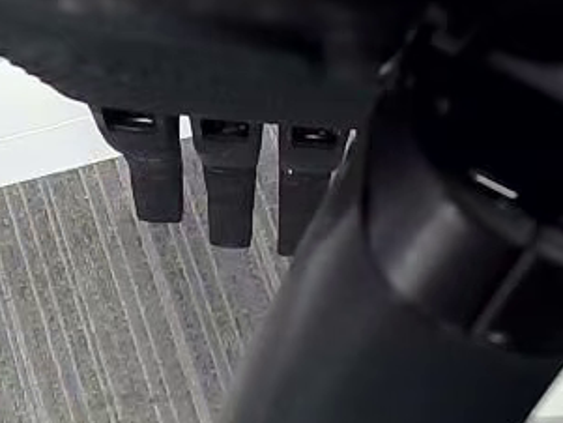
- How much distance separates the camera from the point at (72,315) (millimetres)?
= 612
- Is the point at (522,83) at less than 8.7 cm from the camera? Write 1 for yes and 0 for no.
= 1
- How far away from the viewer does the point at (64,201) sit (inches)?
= 25.4
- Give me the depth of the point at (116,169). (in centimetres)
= 65.8
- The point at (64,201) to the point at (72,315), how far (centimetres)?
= 12.6
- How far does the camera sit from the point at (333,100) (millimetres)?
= 69
